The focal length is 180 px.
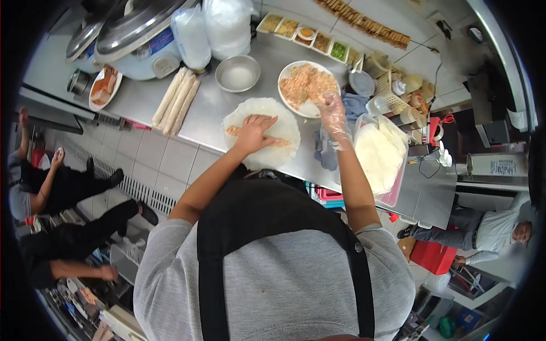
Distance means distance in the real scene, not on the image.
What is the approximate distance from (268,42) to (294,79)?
0.845 feet

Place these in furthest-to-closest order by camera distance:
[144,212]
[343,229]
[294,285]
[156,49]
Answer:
[144,212] → [156,49] → [343,229] → [294,285]

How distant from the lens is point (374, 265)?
19.0 cm

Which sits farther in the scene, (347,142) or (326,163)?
(326,163)

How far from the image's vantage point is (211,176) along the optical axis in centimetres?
38.3

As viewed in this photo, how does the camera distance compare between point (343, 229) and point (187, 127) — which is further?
point (187, 127)

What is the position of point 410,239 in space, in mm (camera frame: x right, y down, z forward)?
(1704, 871, 1611)

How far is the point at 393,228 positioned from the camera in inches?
59.91

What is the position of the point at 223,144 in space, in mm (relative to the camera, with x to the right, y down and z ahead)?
(-172, -87, 546)

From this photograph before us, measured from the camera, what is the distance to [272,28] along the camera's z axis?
1.639ft

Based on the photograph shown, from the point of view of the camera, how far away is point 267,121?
500 millimetres

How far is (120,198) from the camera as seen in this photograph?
3.748ft

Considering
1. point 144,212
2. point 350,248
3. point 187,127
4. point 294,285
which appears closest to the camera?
point 294,285

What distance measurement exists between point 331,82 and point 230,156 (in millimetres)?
422

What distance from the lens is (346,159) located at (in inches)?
16.71

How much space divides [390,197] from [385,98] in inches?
16.20

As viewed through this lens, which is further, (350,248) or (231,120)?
(231,120)

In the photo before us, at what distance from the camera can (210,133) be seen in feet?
1.785

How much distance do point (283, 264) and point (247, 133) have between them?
0.371 metres

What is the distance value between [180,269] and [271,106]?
54.2cm

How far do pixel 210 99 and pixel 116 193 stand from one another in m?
1.494

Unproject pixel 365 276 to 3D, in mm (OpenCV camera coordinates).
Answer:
(116, 138, 176)

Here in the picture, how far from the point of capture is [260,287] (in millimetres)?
149
